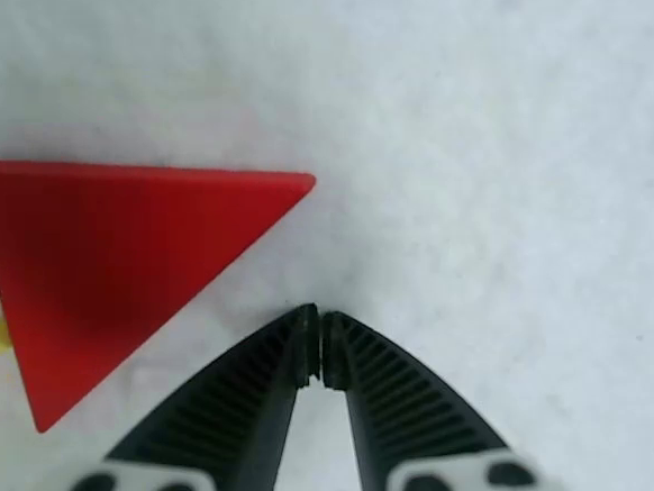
### Depth-wise, which is further back, the surface at <15, 485> or the surface at <348, 33>?
The surface at <15, 485> sits farther back.

### If I'm looking through this camera, how far away is the surface at <266, 299>? Report lengths in cm.
Its depth is about 11.5 centimeters.

### The surface at <37, 61> is how far from the camera? Report lengths in cm.
Approximately 9.7 centimeters.

### Determine whether the surface at <232, 464> is positioned at a distance of less than 5 centimeters from the camera.
Nope.

### Next, the distance between the surface at <348, 33> and the surface at <266, 299>. Report lengths in cm.
About 5.8 centimeters.

### Tell me the distance between the camera and the surface at <37, 411>. Report lengths in cm.
12.0 centimeters or so.

